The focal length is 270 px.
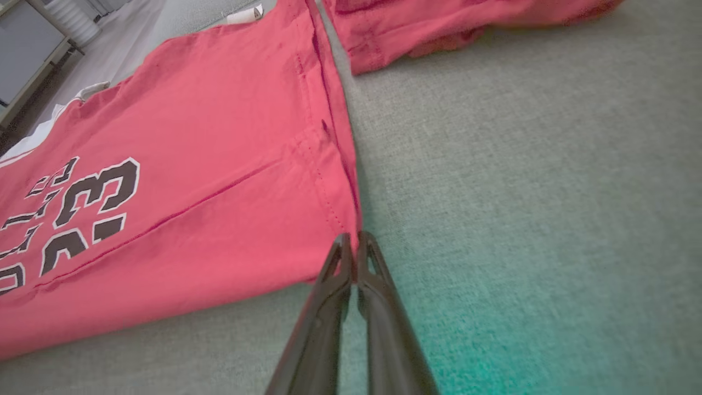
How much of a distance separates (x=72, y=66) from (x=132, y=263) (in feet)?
10.357

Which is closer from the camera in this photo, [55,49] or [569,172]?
[569,172]

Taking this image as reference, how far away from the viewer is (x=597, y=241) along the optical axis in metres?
0.097

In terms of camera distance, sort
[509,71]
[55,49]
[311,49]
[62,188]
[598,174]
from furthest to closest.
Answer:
[55,49] → [62,188] → [311,49] → [509,71] → [598,174]

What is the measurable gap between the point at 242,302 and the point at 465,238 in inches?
4.10

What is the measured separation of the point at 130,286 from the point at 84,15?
3.541 meters

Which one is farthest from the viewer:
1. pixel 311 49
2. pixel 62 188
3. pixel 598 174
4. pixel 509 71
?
pixel 62 188

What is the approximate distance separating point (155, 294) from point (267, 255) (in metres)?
0.060

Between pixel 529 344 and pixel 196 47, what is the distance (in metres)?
0.306

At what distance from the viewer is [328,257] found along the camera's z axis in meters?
0.091

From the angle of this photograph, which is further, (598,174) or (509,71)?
(509,71)

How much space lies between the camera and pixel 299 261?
116 mm

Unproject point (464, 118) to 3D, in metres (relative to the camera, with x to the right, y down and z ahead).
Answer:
(0.055, -0.049, 0.131)

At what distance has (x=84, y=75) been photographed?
1.803 metres

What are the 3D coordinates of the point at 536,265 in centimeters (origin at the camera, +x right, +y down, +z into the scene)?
(7.0, 1.7, 10.0)

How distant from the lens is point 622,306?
8.8 cm

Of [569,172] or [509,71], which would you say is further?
[509,71]

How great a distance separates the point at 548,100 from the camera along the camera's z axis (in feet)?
0.407

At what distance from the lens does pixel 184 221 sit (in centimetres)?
14.2

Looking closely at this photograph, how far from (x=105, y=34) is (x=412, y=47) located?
3369mm

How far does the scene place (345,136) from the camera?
0.141m

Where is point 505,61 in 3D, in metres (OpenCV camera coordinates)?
(0.081, -0.083, 0.139)

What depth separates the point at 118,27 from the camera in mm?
2154
